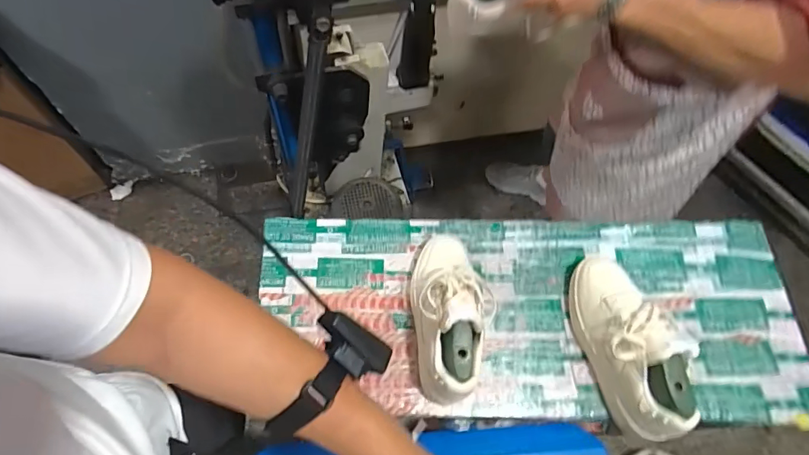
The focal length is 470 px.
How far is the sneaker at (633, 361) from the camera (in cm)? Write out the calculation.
Edge pixels: (595, 255), (678, 439)
Physical size across the line of sight: about 27.8 cm
Size in the image = sqrt((678 - 595)^2 + (439 - 255)^2) = 202 px
Distance from the camera = focal length * physical size / size in the image = 470 * 27.8 / 202 = 64.7 cm
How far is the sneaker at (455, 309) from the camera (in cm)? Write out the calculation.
Edge pixels: (442, 234), (463, 400)
Physical size across the line of sight: about 24.3 cm
Size in the image = sqrt((463 - 442)^2 + (400 - 234)^2) = 167 px
Distance from the camera = focal length * physical size / size in the image = 470 * 24.3 / 167 = 68.4 cm
